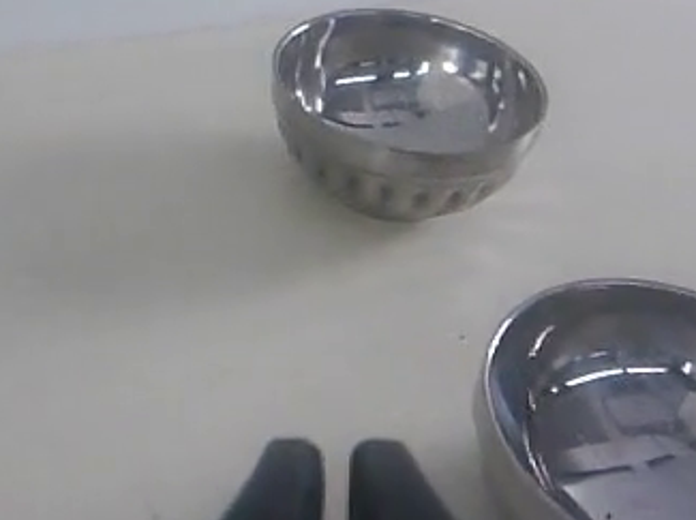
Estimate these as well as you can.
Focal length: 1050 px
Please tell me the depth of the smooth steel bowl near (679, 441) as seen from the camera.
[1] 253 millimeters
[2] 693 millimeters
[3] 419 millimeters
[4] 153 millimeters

[3]

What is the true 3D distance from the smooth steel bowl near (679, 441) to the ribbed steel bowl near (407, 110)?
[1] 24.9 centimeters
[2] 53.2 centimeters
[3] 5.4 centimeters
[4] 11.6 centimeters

[1]

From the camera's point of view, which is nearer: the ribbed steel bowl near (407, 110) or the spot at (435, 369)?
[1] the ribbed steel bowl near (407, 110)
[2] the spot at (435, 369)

[2]

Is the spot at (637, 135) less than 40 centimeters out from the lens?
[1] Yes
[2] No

[2]

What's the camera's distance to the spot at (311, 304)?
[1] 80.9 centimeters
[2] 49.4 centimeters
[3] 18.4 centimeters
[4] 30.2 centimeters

[2]

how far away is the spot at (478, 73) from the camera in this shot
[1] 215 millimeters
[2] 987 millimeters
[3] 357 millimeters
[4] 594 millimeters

[4]

